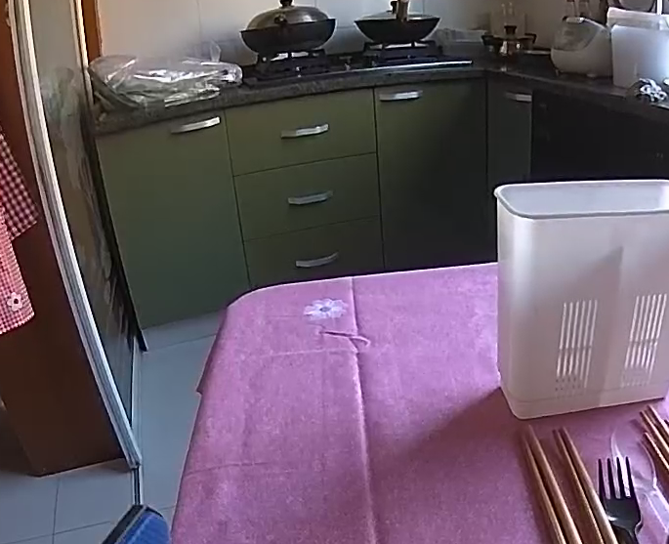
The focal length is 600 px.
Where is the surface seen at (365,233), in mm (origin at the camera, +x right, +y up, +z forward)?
(105, 130, 2047)

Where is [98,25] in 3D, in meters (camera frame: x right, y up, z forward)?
(-0.902, 0.934, 2.006)

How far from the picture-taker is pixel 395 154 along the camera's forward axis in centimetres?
195.8

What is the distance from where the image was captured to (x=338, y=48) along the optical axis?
223.2 cm

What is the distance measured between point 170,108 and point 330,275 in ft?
2.583

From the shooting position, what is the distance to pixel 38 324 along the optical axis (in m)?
1.250

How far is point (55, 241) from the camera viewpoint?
3.904ft

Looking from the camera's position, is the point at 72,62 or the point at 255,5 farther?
the point at 255,5

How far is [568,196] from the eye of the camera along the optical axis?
390mm

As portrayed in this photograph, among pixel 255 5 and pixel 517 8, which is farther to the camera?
pixel 517 8

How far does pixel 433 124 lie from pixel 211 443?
1.688m

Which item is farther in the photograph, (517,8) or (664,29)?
(517,8)

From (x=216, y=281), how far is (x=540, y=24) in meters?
1.636

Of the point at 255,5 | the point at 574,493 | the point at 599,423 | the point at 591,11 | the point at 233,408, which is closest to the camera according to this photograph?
the point at 574,493

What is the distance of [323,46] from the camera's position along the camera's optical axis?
2.187 metres

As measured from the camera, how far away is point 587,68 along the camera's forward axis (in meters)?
1.569

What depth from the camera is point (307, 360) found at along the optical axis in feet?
1.686

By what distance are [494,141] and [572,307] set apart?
5.576ft

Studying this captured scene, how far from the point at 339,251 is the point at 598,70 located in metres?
1.025

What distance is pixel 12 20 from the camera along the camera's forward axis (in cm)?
100.4

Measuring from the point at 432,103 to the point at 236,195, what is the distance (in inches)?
27.46

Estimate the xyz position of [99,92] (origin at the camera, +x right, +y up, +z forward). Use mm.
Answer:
(-741, 570, 1721)

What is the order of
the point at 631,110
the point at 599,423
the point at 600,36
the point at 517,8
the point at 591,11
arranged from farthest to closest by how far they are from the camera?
the point at 517,8 → the point at 591,11 → the point at 600,36 → the point at 631,110 → the point at 599,423
